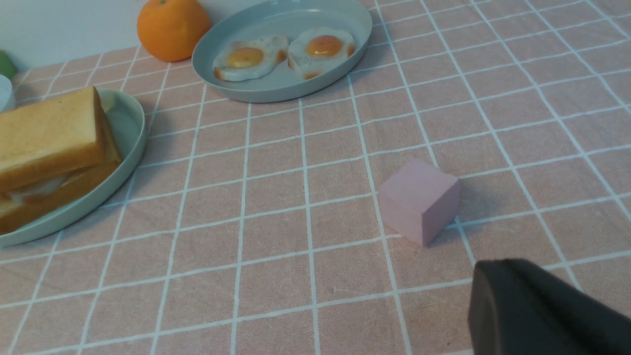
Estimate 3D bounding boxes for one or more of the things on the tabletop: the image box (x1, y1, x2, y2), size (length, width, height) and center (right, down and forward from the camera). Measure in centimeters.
pink cube: [378, 159, 459, 246]; [3.6, 3.4, 3.8]; [6.5, 1.9, 27.7] cm

